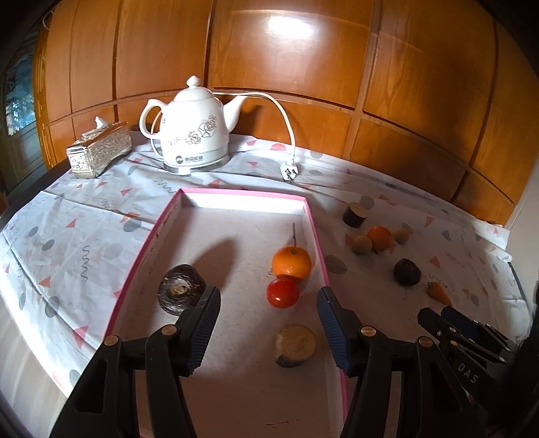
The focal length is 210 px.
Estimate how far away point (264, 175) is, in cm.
39.4
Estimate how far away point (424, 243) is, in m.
0.314
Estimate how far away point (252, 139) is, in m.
0.462
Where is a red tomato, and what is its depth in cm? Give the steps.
Pixel: (283, 291)
Endpoints: (266, 292), (299, 292)
Span in the image = 299 - 266 = 33 px
Actual span ≈ 3.1 cm
Depth = focal length * actual span / span in the image = 210 * 3.1 / 33 = 19.7 cm
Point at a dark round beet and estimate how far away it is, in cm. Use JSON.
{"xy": [407, 273], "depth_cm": 22.8}
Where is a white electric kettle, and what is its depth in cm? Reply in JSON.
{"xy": [197, 123], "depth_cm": 32.5}
